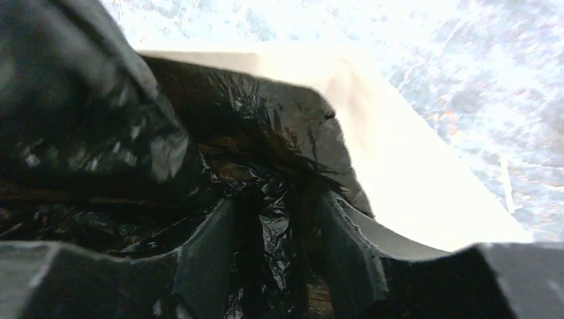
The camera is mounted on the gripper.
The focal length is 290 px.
(1) Estimate the extra distance from the camera to pixel 479,114 compared with pixel 140,290. Use meters.
Solution: 0.289 m
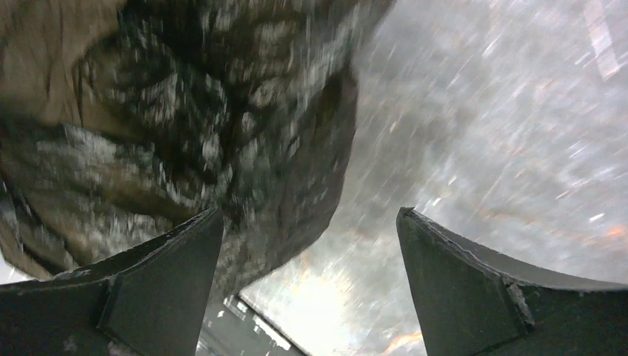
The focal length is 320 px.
(2) Estimate the extra distance from the camera to pixel 418,18 compared with pixel 483,340. Use meters.
Solution: 0.219 m
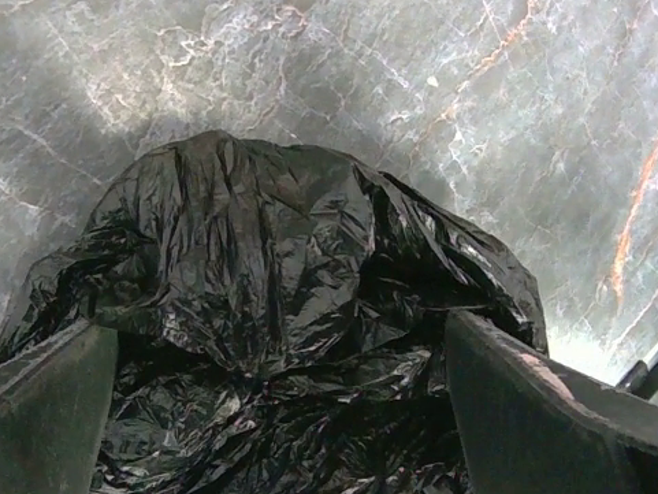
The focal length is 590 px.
(3) Estimate the extra distance from the camera to pixel 216,174 compared with pixel 32,433. Use meters.
Solution: 0.049 m
